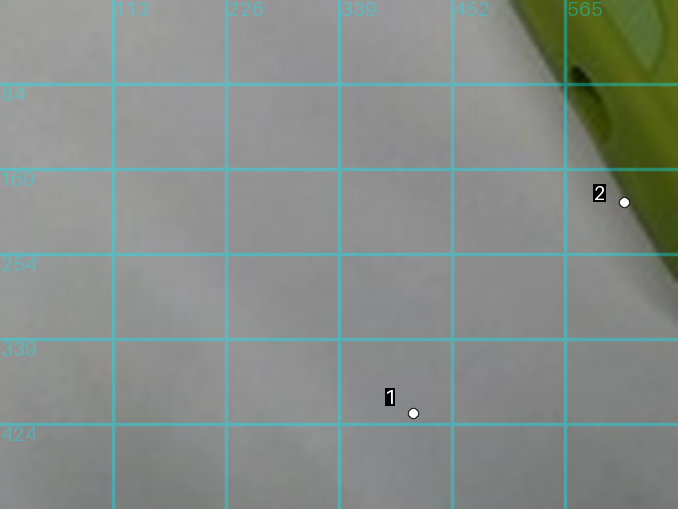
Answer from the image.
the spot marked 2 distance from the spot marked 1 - 40 millimeters
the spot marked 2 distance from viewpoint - 145 millimeters
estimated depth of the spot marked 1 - 134 millimeters
